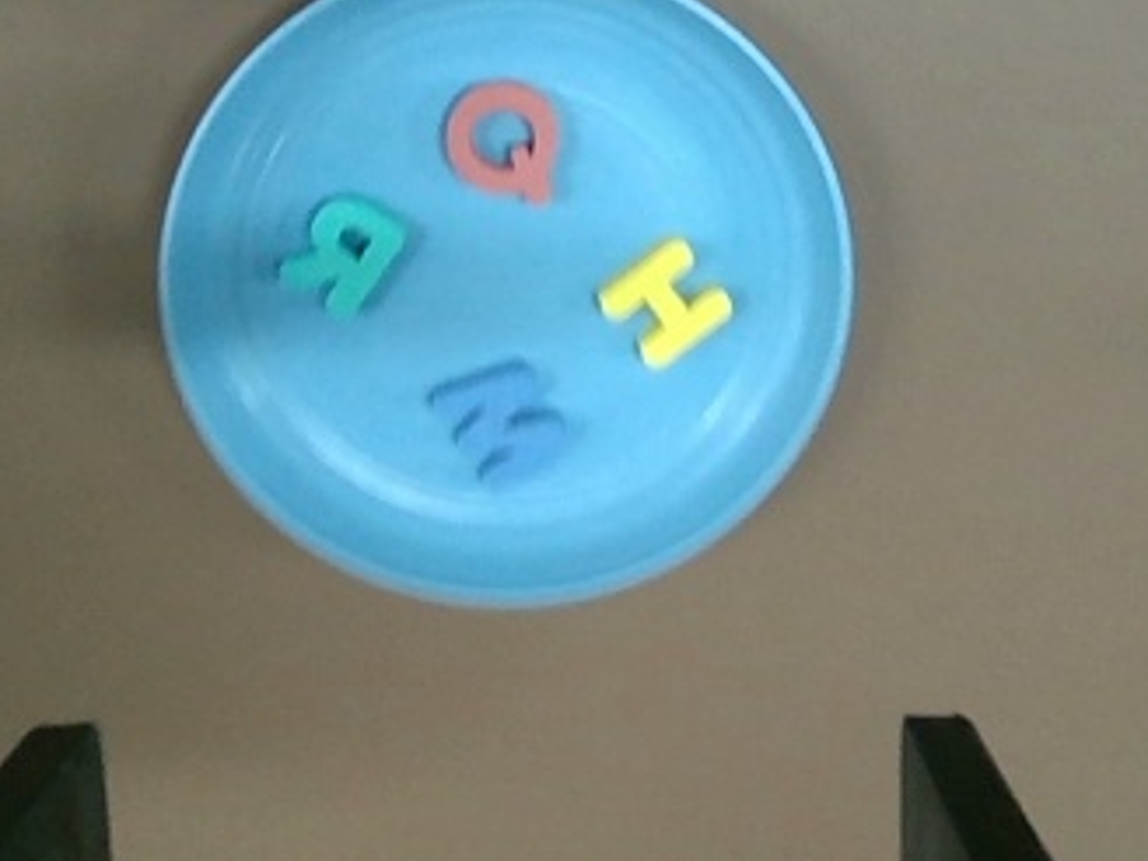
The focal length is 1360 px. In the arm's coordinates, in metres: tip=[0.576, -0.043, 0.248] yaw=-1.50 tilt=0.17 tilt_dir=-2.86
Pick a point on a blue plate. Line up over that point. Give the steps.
Blue plate: at (505, 246)
Spot straight below the gripper: (519, 208)
Gap right in the image ≈ -0.004 m
Gap up in the image ≈ -0.012 m
Image right, in the arm's axes = (cos(yaw), sin(yaw)) = (cos(-1.50), sin(-1.50)) = (0.071, -0.997)
Image up, in the arm's axes = (-sin(yaw), cos(yaw)) = (0.997, 0.071)
Move = gap right × image right + gap up × image up = -0.004 × (0.071, -0.997) + (-0.012) × (0.997, 0.071) = (-0.012, 0.003) m
Target = tip + move = (0.576, -0.043) + (-0.012, 0.003) = (0.564, -0.040) m
Length of the move = √((-0.012)² + 0.003²) = 0.012 m
Already lined up (within 0.02 m)? 0.012 < 0.02, so yes
